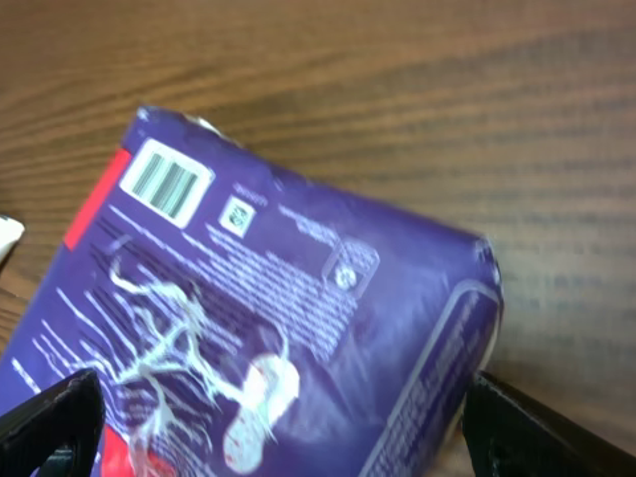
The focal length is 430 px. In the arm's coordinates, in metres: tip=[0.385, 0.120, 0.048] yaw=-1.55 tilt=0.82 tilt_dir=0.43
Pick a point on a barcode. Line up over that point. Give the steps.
Barcode: at (166, 180)
Going straight down, the gripper lands at: (286, 393)
Offset right in the image ≈ -0.041 m
Offset up in the image ≈ 0.061 m
Image right, in the arm's axes = (cos(yaw), sin(yaw)) = (cos(-1.55), sin(-1.55)) = (0.021, -1.000)
Image up, in the arm's axes = (-sin(yaw), cos(yaw)) = (1.000, 0.021)
Move = offset right × image right + offset up × image up = -0.041 × (0.021, -1.000) + 0.061 × (1.000, 0.021) = (0.060, 0.042) m
Target = tip + move = (0.385, 0.120) + (0.060, 0.042) = (0.445, 0.162) m
Length of the move = √(0.060² + 0.042²) = 0.073 m
Lined up before the move (within 0.02 m)? 0.073 ≥ 0.02, so no
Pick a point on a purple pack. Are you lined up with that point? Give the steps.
Purple pack: at (274, 309)
Going straight down, the gripper lands at: (286, 393)
Offset right in the image ≈ -0.004 m
Offset up in the image ≈ 0.020 m
Image right, in the arm's axes = (cos(yaw), sin(yaw)) = (cos(-1.55), sin(-1.55)) = (0.021, -1.000)
Image up, in the arm's axes = (-sin(yaw), cos(yaw)) = (1.000, 0.021)
Move = offset right × image right + offset up × image up = -0.004 × (0.021, -1.000) + 0.020 × (1.000, 0.021) = (0.020, 0.004) m
Target = tip + move = (0.385, 0.120) + (0.020, 0.004) = (0.405, 0.124) m
Length of the move = √(0.020² + 0.004²) = 0.02040 m
Lined up (within 0.02 m)? 0.02040 ≥ 0.02, so no
